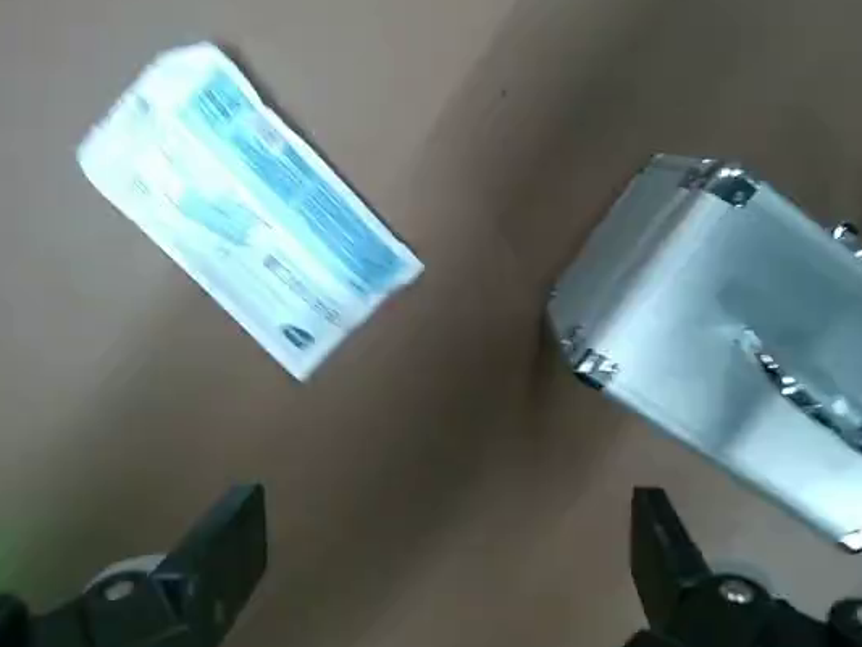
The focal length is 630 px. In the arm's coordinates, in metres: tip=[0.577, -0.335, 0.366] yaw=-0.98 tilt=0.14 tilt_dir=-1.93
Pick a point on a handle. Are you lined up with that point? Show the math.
Handle: at (854, 425)
Going straight down, the gripper lands at: (447, 249)
Offset right in the picture ≈ 0.254 m
Offset up in the picture ≈ -0.088 m
Picture right, in the arm's axes = (cos(yaw), sin(yaw)) = (cos(-0.98), sin(-0.98)) = (0.557, -0.830)
Picture up, in the arm's axes = (-sin(yaw), cos(yaw)) = (0.830, 0.557)
Move = offset right × picture right + offset up × picture up = 0.254 × (0.557, -0.830) + (-0.088) × (0.830, 0.557) = (0.068, -0.260) m
New position = tip + move = (0.577, -0.335) + (0.068, -0.260) = (0.645, -0.595) m
Length of the move = √(0.068² + (-0.260)²) = 0.269 m
Lined up (within 0.02 m)? 0.269 ≥ 0.02, so no
